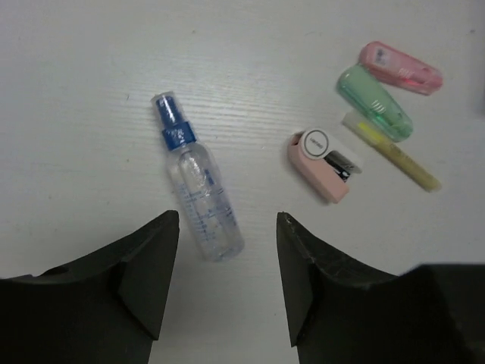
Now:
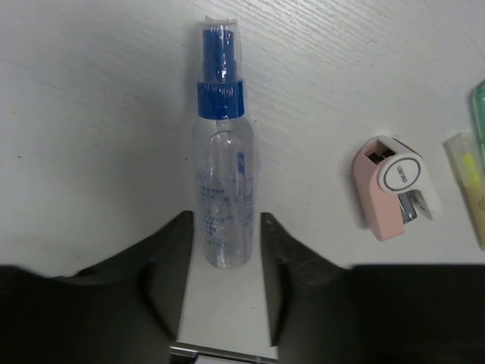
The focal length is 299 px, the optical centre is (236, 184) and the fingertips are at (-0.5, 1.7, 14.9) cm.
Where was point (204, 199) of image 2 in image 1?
[191, 205]
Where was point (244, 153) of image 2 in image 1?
[205, 163]
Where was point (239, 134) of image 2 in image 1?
[197, 151]
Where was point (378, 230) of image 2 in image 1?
[329, 193]
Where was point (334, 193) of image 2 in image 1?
[286, 182]
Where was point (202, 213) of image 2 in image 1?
[192, 217]
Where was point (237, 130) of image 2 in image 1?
[195, 149]
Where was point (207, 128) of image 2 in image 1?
[175, 156]
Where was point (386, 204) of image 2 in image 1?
[320, 169]
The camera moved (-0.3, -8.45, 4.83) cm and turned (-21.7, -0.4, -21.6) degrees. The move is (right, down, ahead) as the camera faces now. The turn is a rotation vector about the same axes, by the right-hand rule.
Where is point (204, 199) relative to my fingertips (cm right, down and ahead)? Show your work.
Match in image 1: (191, 205)
Lens distortion: small
With the camera's turn undone = (191, 205) rotated by (21.7, 0.4, 21.6) degrees = (208, 72)
Shift in y = 72 - 199 = -127 px
Pixels from centre = 72 - 184 = -112 px
Depth = (focal length · move down - pixels from centre · move ahead) / shift = (299 · (-8.45) - (-112) · 4.83) / (-127) = (-2526.55 - (-540.96)) / (-127) = -1985.59 / (-127) = 15.6 cm
Right of the camera = (x - centre x) · depth / focal length = (204 - 236) · 15.6 / 299 = -1.7 cm
Down from the camera = (y - centre y) · depth / focal length = (199 - 184) · 15.6 / 299 = 0.8 cm
From the fingertips = (right, down, depth) - fingertips = (-1.7, 0.8, 15.6) - (-0.5, 1.7, 14.9) = (-1.2, -0.9, 0.7) cm
Between the fingers? maybe
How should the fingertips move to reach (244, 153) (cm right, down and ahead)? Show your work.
Match in image 1: (205, 163)
Lens distortion: small
With the camera's turn undone = (205, 163) rotated by (21.7, 0.4, 21.6) degrees = (238, 32)
Shift in y = 32 - 153 = -121 px
Pixels from centre = 32 - 184 = -152 px
Depth = (focal length · move down - pixels from centre · move ahead) / shift = (299 · (-8.45) - (-152) · 4.83) / (-121) = (-2526.55 - (-734.16)) / (-121) = -1792.39 / (-121) = 14.8 cm
Right of the camera = (x - centre x) · depth / focal length = (244 - 236) · 14.8 / 299 = 0.4 cm
Down from the camera = (y - centre y) · depth / focal length = (153 - 184) · 14.8 / 299 = -1.5 cm
From the fingertips = (right, down, depth) - fingertips = (0.4, -1.5, 14.8) - (-0.5, 1.7, 14.9) = (0.9, -3.2, -0.1) cm
Between the fingers? no
